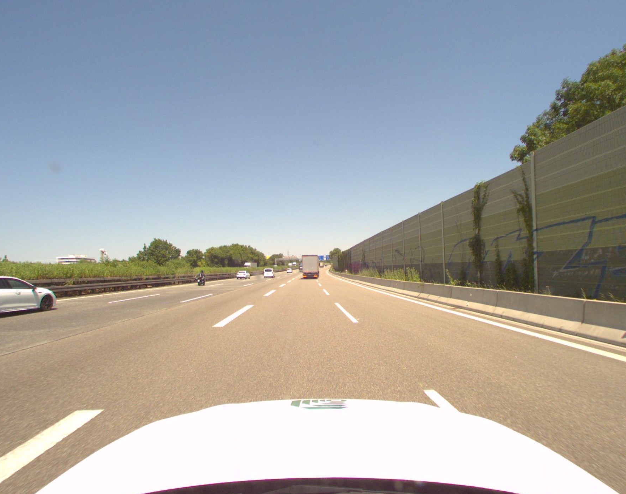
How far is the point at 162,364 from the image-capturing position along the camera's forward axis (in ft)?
18.2

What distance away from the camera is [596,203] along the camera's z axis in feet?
32.1

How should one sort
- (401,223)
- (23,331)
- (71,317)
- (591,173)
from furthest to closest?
(401,223), (71,317), (591,173), (23,331)

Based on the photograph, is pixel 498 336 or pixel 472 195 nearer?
pixel 498 336

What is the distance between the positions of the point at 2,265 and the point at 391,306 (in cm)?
2016

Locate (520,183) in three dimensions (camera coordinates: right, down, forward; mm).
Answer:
(7878, -2354, 13216)

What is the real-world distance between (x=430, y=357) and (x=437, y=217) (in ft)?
55.0

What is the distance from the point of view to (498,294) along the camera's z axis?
1131 cm

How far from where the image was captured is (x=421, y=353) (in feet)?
20.0

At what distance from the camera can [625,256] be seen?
887cm

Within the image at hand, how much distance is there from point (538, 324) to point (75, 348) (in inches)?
435

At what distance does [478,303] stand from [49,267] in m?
23.1

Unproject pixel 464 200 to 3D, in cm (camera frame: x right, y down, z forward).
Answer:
(772, -230, 1772)

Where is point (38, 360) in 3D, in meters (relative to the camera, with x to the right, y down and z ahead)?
(-4.84, 1.98, 5.96)

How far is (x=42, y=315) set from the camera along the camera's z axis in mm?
12227

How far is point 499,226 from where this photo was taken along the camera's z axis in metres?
14.6

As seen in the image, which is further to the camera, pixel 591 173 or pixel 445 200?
pixel 445 200

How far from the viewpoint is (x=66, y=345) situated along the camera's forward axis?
7229 mm

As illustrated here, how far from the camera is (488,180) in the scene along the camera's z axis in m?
15.4

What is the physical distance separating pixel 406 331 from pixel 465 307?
19.7ft

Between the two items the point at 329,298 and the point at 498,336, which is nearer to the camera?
the point at 498,336

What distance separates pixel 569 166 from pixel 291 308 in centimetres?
1064

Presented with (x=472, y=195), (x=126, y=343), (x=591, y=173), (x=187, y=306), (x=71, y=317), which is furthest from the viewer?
(x=472, y=195)
